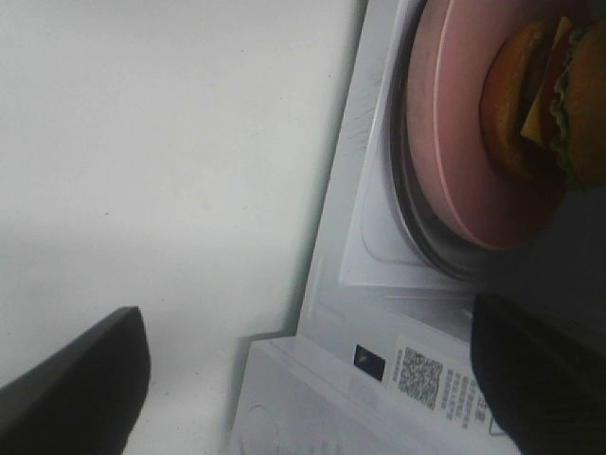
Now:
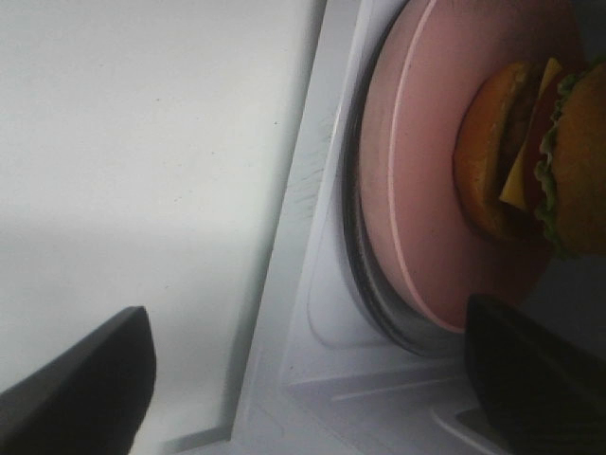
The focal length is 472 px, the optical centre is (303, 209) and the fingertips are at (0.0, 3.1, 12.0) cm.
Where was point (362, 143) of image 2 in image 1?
[409, 82]
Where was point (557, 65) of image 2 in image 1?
[568, 22]
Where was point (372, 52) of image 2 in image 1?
[415, 9]
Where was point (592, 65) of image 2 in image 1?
[596, 21]
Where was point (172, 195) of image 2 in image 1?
[251, 131]
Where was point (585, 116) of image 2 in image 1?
[592, 59]
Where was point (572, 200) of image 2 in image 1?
[581, 130]
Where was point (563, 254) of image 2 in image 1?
[574, 183]
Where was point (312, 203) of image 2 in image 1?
[365, 137]
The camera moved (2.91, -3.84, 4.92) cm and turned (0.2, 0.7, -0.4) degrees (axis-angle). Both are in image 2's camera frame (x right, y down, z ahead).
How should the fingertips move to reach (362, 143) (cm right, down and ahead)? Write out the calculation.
Match in image 1: (409, 82)
Lens distortion: small
Without the rotation = (409, 82) rotated by (-0.2, -0.7, 0.4) degrees = (404, 85)
Disparity in y = 85 - 143 = -58 px
Pixels from centre = 85 - 209 = -124 px
Depth = (focal length * move down - pixels from centre * move ahead) / disparity = (472 * (-3.84) - (-124) * 4.92) / (-58) = (-1812.48 - (-610.08)) / (-58) = -1202.4 / (-58) = 20.7 cm
Right of the camera = (x - centre x) * depth / focal length = (362 - 303) * 20.7 / 472 = 2.6 cm
Down from the camera = (y - centre y) * depth / focal length = (143 - 209) * 20.7 / 472 = -2.9 cm
Offset = (right, down, depth) - fingertips = (2.6, -2.9, 20.7) - (0.0, 3.1, 12.0) = (2.6, -6.0, 8.7) cm
Between the fingers? no
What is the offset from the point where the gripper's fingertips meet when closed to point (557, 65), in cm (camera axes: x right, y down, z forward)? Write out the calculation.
Match in image 1: (568, 22)
Lens distortion: small
Without the rotation = (568, 22) rotated by (-0.2, -0.7, 0.4) degrees = (561, 27)
Disparity in y = 27 - 65 = -38 px
Pixels from centre = 27 - 209 = -182 px
Depth = (focal length * move down - pixels from centre * move ahead) / disparity = (472 * (-3.84) - (-182) * 4.92) / (-38) = (-1812.48 - (-895.44)) / (-38) = -917.04 / (-38) = 24.1 cm
Right of the camera: about 12.8 cm
Down from the camera: about -7.3 cm
Offset = (right, down, depth) - fingertips = (12.8, -7.3, 24.1) - (0.0, 3.1, 12.0) = (12.8, -10.4, 12.1) cm
Between the fingers? no
